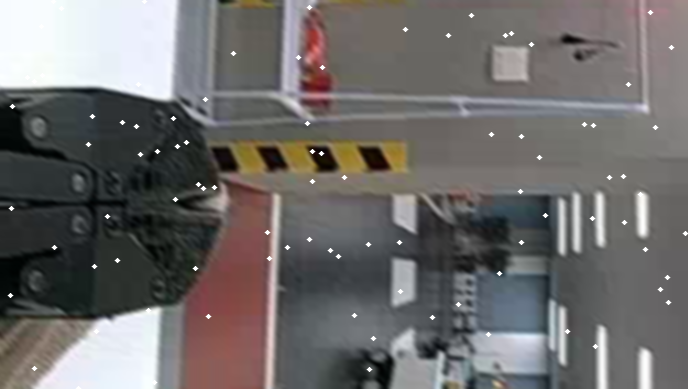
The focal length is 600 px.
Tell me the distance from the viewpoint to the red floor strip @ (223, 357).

2.56 meters

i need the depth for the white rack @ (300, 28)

1.96 meters

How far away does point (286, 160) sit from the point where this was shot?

2.19 meters

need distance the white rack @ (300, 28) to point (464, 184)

0.98 meters

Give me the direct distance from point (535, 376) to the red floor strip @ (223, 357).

12.90 meters

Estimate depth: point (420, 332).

8.62 meters

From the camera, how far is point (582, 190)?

2.53 meters

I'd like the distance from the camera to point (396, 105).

2.06 meters

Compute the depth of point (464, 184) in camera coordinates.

2.50 meters

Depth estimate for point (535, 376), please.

13.80 meters

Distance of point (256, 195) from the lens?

2.92 meters

